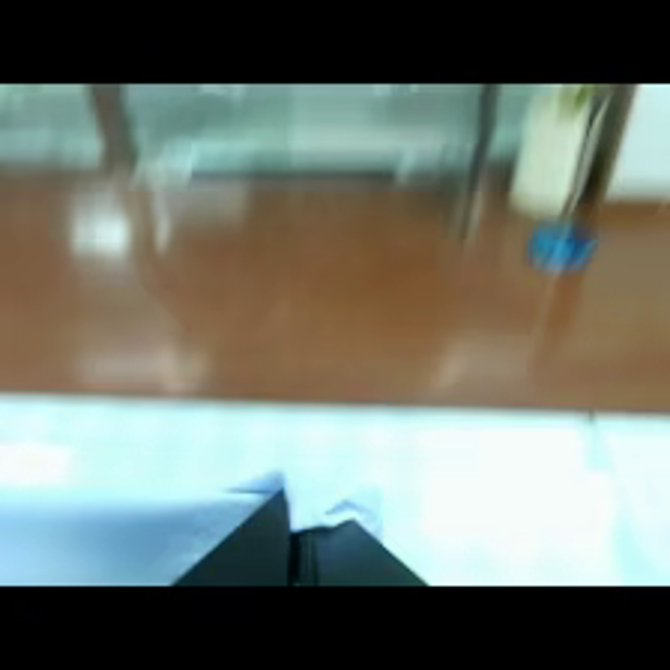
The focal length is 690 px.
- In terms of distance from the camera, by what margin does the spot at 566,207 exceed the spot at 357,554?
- By about 746 millimetres.
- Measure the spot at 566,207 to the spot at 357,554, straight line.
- Around 859 millimetres.
